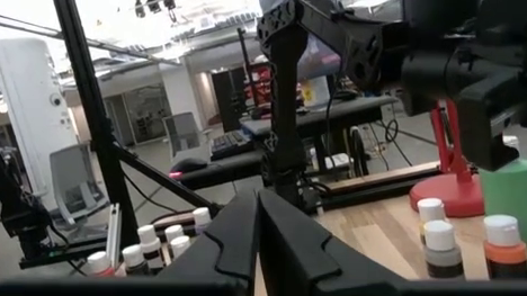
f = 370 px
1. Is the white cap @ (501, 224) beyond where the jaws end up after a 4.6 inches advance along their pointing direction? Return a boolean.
true
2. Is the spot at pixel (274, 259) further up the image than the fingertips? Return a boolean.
false
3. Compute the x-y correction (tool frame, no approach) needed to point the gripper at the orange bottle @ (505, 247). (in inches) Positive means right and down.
[+10.2, +6.3]
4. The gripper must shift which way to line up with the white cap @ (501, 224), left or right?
right
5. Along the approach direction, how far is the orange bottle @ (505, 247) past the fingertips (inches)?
7.7
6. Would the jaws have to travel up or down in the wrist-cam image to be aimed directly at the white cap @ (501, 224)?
down
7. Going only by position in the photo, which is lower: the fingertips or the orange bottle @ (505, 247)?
the orange bottle @ (505, 247)
